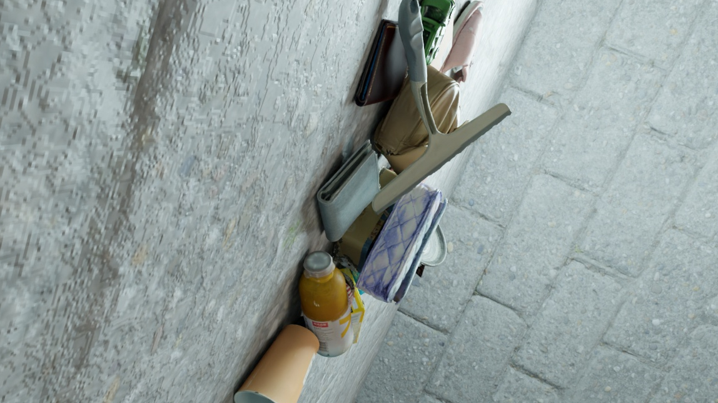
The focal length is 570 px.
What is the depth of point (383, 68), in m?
0.665
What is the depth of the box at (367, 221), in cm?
93.0
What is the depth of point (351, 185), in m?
0.722
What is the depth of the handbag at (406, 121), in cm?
84.8
